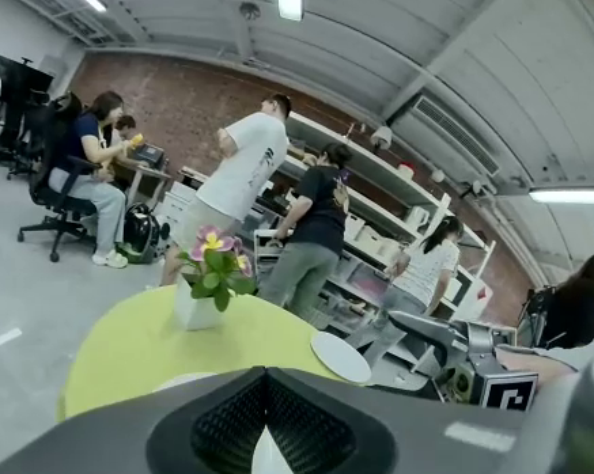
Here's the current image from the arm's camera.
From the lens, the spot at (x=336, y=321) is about 199 centimetres away.
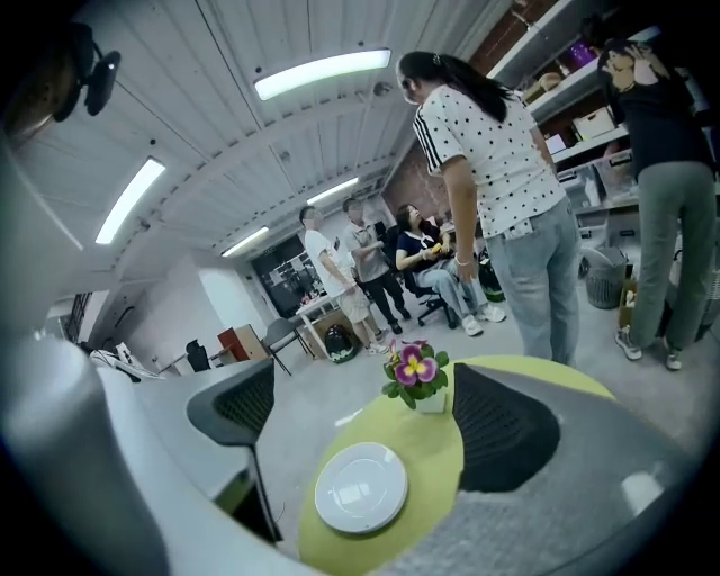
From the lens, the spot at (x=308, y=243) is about 149 centimetres away.
